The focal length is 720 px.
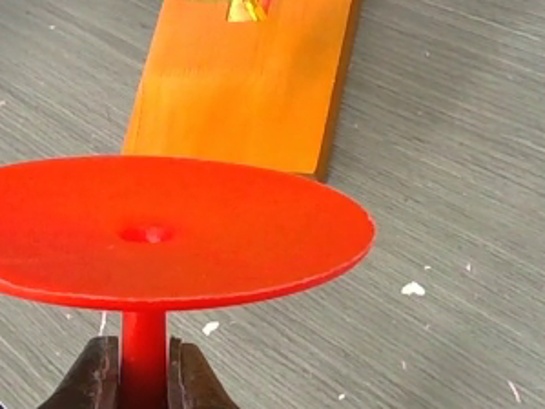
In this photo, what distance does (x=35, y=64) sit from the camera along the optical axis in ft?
1.644

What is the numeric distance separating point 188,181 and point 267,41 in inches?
11.55

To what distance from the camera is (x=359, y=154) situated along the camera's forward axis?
1.314ft

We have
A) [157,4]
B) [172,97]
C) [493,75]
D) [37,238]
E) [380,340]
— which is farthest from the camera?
[157,4]

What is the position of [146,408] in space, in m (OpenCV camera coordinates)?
(-0.021, 0.034, 0.117)

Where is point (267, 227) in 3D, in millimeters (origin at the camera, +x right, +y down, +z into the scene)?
(-1, 4, 124)

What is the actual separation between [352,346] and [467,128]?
4.93 inches

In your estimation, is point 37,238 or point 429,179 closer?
point 37,238

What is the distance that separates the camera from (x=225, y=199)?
0.445 ft

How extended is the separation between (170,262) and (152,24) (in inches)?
15.63

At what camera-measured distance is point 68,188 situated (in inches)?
5.24

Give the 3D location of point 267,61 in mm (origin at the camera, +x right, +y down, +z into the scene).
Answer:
(-4, -80, 417)

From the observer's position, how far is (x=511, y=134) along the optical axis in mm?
381

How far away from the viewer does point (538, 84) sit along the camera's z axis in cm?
38.7

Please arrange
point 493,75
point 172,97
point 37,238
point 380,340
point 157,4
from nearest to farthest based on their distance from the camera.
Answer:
1. point 37,238
2. point 380,340
3. point 493,75
4. point 172,97
5. point 157,4

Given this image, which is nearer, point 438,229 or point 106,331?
point 438,229

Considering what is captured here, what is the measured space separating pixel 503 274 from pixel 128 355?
0.270m

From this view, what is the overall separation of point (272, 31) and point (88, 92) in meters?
0.135

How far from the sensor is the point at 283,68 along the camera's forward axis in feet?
1.349

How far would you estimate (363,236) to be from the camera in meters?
0.119

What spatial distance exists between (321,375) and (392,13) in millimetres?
207

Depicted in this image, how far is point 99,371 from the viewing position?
0.117m

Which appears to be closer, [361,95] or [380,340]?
[380,340]
